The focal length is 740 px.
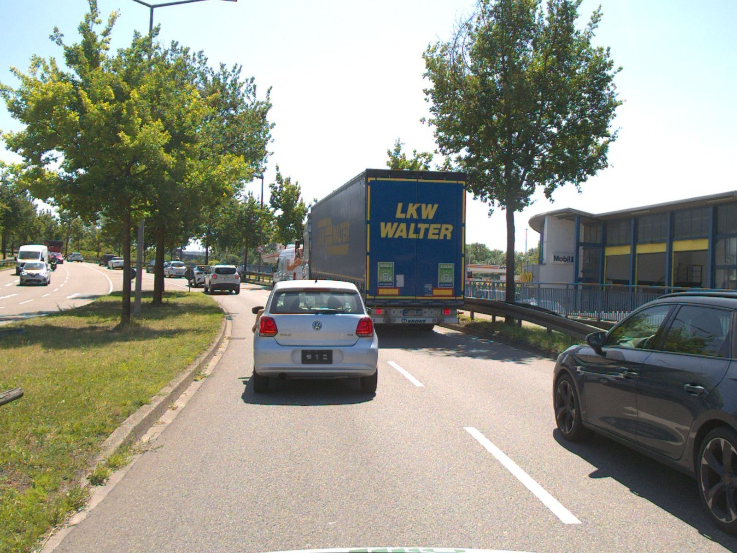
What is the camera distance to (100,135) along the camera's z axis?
17.5 meters

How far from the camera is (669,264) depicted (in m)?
37.4

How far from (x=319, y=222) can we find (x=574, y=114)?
1195 centimetres

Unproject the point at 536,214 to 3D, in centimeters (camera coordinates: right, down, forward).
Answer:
(1050, -365, 4639)

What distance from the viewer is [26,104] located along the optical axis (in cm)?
1686

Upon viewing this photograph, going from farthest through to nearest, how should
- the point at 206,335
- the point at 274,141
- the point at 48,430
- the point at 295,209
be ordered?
the point at 295,209 → the point at 274,141 → the point at 206,335 → the point at 48,430

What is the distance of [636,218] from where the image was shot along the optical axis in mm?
40370

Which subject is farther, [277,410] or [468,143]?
[468,143]

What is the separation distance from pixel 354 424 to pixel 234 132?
22.5m

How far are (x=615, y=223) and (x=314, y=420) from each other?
123 ft

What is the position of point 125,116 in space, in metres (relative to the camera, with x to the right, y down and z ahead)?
(-5.55, -3.48, 16.96)

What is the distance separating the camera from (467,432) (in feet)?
24.8

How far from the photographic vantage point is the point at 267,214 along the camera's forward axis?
182 ft

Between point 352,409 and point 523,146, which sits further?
point 523,146

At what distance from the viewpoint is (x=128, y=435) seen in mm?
6606

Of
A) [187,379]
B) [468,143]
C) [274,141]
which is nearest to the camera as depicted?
[187,379]

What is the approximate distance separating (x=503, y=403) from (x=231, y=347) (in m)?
8.10

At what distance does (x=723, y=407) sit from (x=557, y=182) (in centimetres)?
1587

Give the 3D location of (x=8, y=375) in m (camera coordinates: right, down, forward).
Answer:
(-4.95, 1.30, 10.22)

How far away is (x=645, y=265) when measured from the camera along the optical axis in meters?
45.5

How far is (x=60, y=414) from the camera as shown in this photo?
289 inches

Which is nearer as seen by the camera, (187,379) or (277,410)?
(277,410)

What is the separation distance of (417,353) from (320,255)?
1398 centimetres
